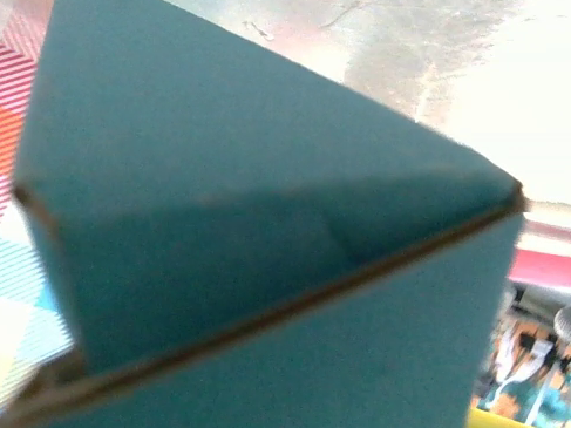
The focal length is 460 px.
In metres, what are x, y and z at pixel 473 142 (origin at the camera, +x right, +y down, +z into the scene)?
(0.078, -0.030, 0.198)

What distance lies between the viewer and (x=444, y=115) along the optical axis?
0.597ft

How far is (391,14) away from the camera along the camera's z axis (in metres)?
0.125

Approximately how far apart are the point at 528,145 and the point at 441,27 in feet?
0.256

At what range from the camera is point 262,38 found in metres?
0.180

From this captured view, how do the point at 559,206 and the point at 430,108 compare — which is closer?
the point at 430,108

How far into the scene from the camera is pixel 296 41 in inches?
6.71

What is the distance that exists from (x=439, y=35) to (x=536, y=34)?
0.025 m

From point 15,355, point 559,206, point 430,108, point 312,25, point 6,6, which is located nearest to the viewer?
point 312,25

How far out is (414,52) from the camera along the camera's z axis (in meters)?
0.141

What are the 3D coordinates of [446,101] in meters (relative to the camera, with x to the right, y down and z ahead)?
(0.057, -0.040, 0.167)

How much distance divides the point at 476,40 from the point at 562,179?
0.107 meters

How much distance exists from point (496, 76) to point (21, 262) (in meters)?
0.705

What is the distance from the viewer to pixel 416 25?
0.125m

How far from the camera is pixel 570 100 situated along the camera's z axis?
13.1 cm

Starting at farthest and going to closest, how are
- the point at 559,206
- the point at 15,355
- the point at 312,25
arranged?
1. the point at 15,355
2. the point at 559,206
3. the point at 312,25

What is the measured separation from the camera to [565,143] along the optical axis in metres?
0.161

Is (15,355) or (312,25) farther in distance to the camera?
(15,355)

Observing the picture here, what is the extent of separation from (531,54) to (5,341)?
2.542ft

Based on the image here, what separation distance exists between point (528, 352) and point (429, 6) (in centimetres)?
381.2

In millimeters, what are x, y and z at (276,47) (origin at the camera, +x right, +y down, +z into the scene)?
(-4, -66, 184)

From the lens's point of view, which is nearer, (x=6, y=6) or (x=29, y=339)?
(x=6, y=6)

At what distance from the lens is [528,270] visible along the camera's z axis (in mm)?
341
